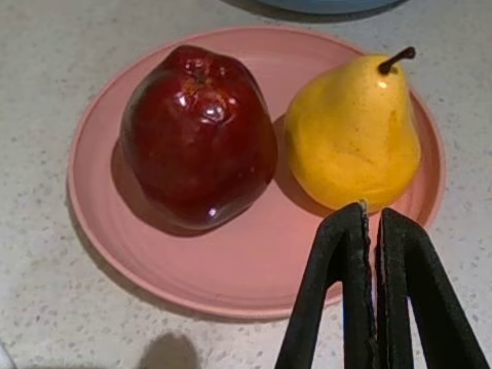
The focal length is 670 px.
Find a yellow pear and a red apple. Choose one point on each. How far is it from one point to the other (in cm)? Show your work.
Yellow pear: pixel (349, 126), depth ≈ 30.9 cm
Red apple: pixel (198, 145), depth ≈ 28.9 cm
Offset across the image ≈ 6.8 cm
Depth offset = 30.9 - 28.9 = 2.0 cm
Distance = √(offset across the image² + depth offset²) = √(6.8² + 2.0²) = 7.1 cm
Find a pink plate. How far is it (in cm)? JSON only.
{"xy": [226, 273], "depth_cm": 33.2}
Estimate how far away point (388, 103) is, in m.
0.301
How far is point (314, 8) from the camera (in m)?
0.441
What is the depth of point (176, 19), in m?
0.445
